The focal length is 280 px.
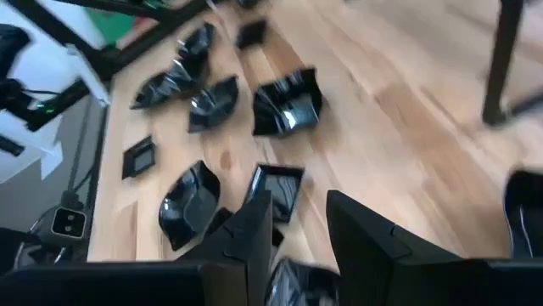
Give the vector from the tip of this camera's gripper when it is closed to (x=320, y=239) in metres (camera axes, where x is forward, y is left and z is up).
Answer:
(0.153, -0.031, -0.064)

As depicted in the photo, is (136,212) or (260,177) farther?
(136,212)

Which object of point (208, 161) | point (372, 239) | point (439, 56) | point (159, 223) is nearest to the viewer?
point (372, 239)

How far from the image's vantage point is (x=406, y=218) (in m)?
0.238

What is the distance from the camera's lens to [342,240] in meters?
0.086

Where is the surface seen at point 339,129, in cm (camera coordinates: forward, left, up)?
(31.4, -7.2, 2.6)

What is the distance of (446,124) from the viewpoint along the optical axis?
0.863 feet

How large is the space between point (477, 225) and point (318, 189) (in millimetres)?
137

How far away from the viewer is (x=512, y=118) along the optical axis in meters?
0.239

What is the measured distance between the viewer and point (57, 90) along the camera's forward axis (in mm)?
763

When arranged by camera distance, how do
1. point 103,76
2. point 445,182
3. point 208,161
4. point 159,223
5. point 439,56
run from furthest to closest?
point 103,76 > point 208,161 > point 159,223 > point 439,56 > point 445,182

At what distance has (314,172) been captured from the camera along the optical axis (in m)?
0.301

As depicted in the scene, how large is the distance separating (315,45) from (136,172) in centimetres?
33.6

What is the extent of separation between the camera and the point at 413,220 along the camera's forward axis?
0.772ft

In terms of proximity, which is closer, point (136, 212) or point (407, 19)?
point (407, 19)

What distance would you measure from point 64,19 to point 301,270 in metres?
0.708

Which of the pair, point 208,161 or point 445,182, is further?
point 208,161

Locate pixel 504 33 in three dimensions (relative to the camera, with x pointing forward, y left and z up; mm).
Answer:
(171, -142, 74)

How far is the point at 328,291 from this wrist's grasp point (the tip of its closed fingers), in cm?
15.6

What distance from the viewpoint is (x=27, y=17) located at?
0.553 meters

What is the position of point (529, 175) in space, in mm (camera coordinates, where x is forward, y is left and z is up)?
(202, -188, -17)

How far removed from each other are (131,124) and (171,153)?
0.162 meters

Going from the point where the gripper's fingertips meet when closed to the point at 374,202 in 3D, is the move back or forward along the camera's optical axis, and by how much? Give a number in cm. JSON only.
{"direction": "forward", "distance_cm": 14.8}

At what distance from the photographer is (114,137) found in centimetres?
53.1

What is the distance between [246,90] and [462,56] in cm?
28.0

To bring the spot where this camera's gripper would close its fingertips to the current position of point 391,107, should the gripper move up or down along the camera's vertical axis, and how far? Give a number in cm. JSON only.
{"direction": "up", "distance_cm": 6.8}

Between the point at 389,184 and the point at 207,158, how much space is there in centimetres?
24.2
